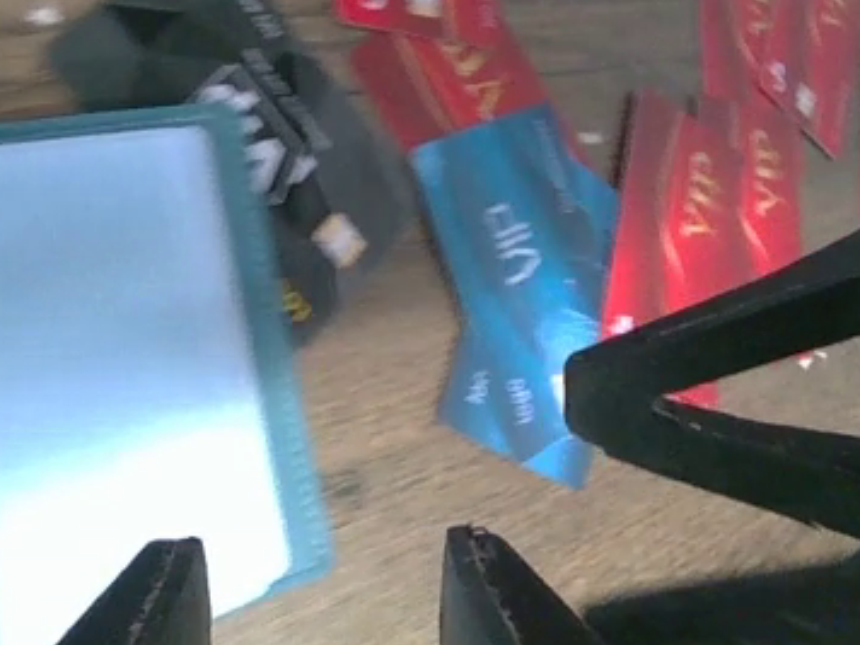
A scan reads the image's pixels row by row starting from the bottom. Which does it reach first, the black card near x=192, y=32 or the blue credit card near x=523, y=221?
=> the blue credit card
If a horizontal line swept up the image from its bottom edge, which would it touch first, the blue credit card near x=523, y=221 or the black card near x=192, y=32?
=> the blue credit card
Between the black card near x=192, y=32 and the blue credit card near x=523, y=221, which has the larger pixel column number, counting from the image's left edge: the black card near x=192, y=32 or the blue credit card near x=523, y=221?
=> the blue credit card
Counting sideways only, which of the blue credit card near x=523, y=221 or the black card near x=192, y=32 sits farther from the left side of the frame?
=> the blue credit card
